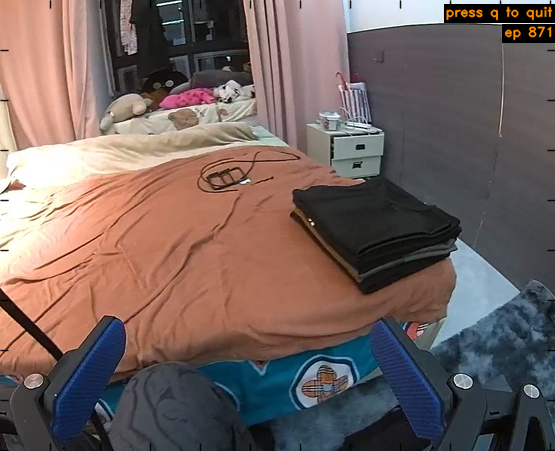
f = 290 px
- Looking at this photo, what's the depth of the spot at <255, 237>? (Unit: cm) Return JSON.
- {"value_cm": 52.5}
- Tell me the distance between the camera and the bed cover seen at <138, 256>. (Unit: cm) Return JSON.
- {"value_cm": 47.9}
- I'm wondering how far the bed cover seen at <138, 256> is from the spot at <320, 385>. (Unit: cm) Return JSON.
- {"value_cm": 37.7}
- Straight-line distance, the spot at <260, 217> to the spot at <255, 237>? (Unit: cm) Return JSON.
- {"value_cm": 7.4}
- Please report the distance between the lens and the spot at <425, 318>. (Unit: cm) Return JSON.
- {"value_cm": 46.7}
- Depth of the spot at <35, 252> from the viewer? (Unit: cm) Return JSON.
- {"value_cm": 50.4}
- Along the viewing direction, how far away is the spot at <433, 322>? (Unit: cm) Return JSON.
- {"value_cm": 48.5}
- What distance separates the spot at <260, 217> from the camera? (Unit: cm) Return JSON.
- {"value_cm": 59.0}
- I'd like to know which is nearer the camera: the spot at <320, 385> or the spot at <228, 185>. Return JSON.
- {"value": "spot at <320, 385>"}
